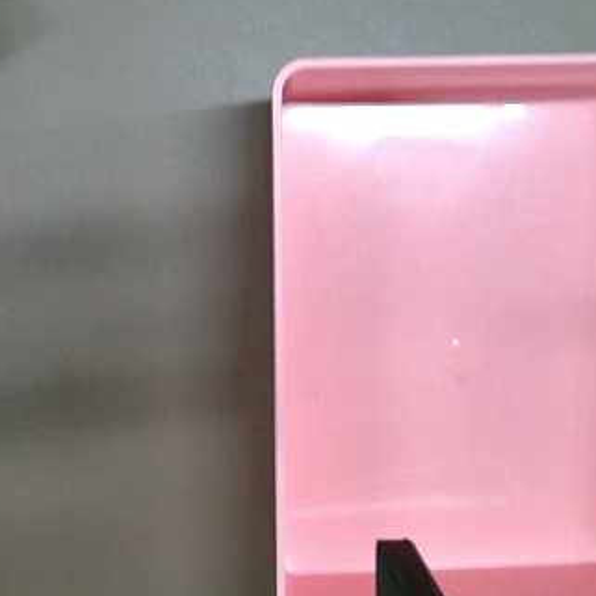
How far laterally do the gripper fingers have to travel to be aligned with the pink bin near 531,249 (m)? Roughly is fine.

right by 0.21 metres

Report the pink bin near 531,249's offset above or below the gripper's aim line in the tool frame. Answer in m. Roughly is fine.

up by 0.05 metres

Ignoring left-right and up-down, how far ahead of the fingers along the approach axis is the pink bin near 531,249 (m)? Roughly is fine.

approximately 0.27 metres

